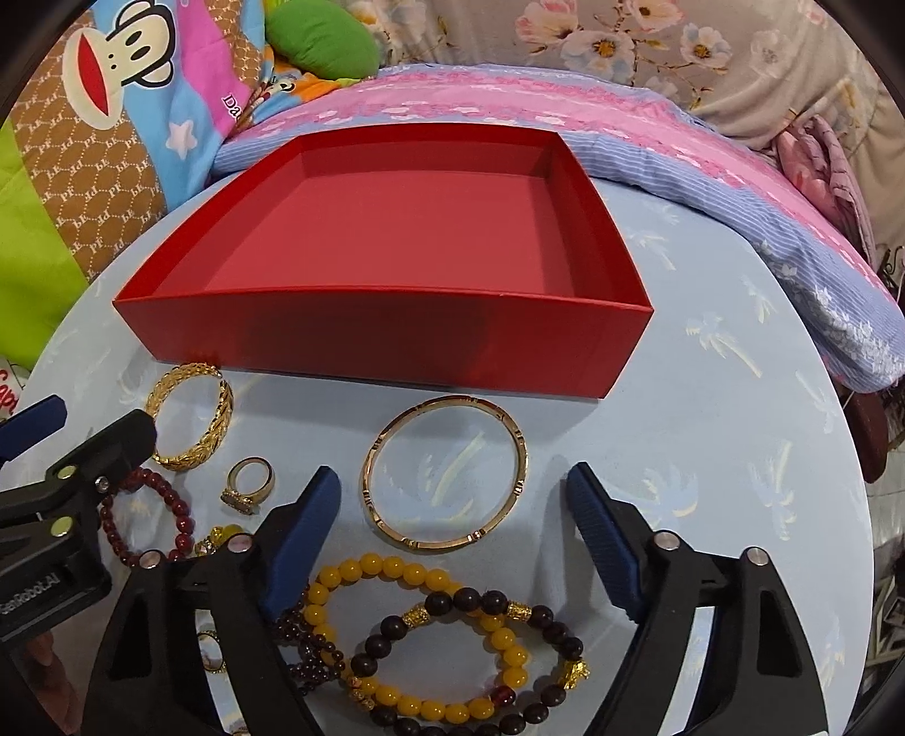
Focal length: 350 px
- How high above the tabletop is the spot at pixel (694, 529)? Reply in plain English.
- It's 0.0cm up.
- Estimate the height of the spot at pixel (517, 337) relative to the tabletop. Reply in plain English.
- Its height is 3.5cm.
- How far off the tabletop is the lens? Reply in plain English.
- The camera is at 11.8cm.
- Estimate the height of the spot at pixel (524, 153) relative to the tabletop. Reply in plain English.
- Its height is 2.3cm.
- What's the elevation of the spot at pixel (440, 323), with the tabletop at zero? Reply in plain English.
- Its height is 3.9cm.
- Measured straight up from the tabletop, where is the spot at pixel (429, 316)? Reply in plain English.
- It's 4.2cm up.
